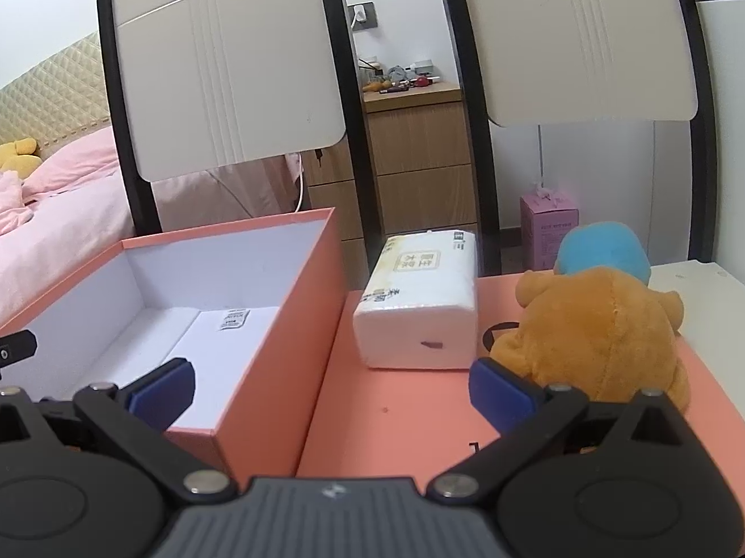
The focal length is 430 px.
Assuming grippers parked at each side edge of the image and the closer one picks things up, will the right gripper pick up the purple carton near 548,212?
yes
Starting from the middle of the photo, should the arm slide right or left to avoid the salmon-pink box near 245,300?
right
